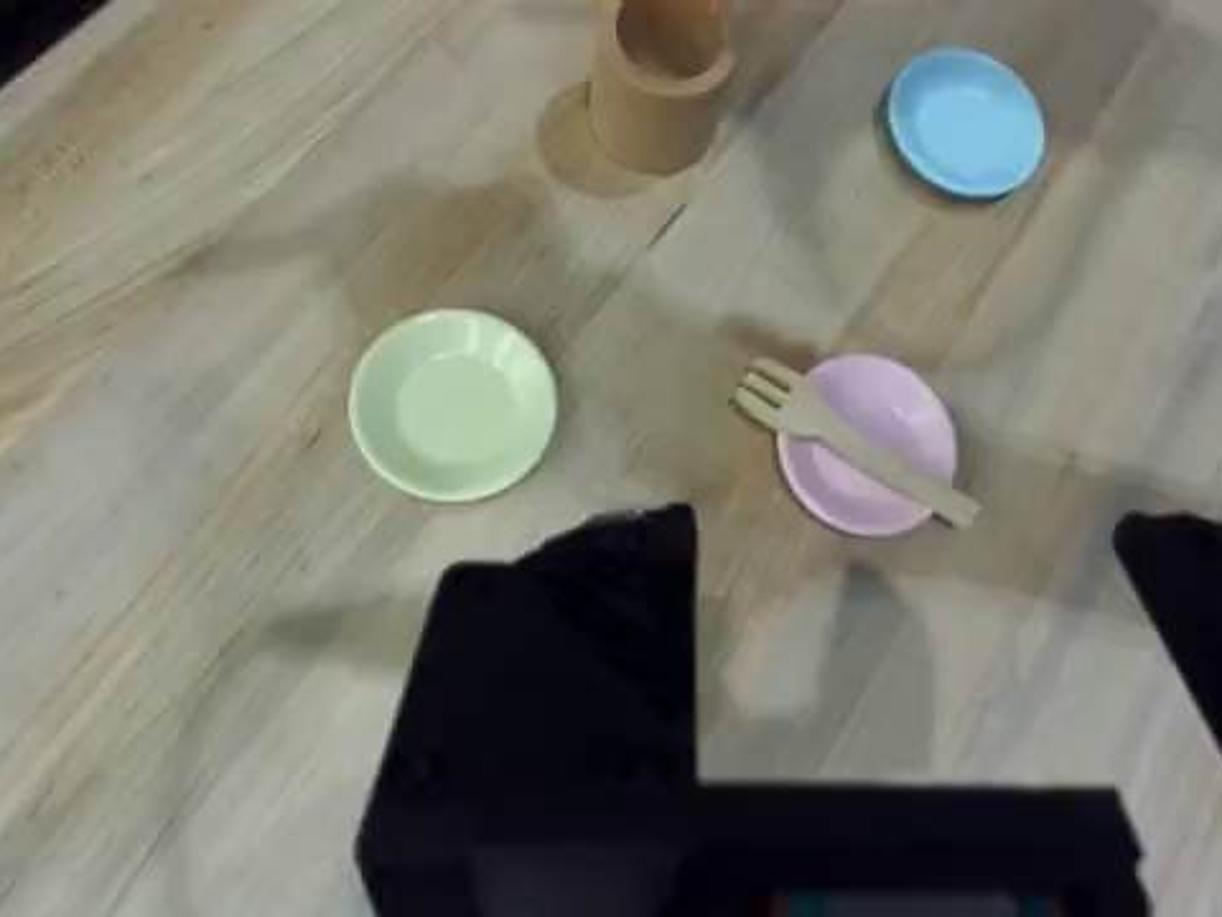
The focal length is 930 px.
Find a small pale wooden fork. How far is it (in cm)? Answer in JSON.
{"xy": [849, 444], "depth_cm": 38.5}
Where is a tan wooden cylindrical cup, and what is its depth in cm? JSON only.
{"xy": [660, 90], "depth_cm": 36.1}
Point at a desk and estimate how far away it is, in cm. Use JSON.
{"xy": [151, 640], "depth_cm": 33.6}
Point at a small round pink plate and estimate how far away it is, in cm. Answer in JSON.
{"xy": [887, 403], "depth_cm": 40.3}
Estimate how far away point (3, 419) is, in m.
0.34
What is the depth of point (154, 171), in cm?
37.7
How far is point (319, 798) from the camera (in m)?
0.33
